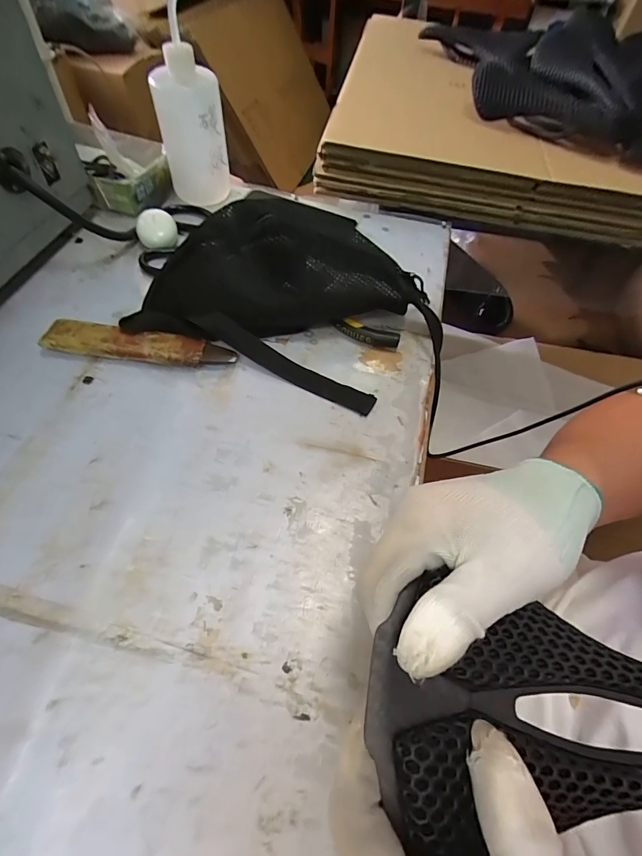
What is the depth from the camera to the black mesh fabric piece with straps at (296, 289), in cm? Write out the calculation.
Edge pixels: (127, 315), (433, 423)
Physical size across the line of sight ~ 32.8 cm
Apparent size = sqrt((433 - 127)**2 + (423 - 315)**2) = 324 px
Focal length ~ 400 px
Distance from the camera = focal length * physical size / apparent size = 400 * 32.8 / 324 = 40.5 cm
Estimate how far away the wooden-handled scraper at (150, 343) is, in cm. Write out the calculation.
Edge pixels: (43, 333), (236, 360)
Physical size across the line of sight ~ 19.5 cm
Apparent size = sqrt((236 - 43)**2 + (360 - 333)**2) = 195 px
Distance from the camera = focal length * physical size / apparent size = 400 * 19.5 / 195 = 40.0 cm
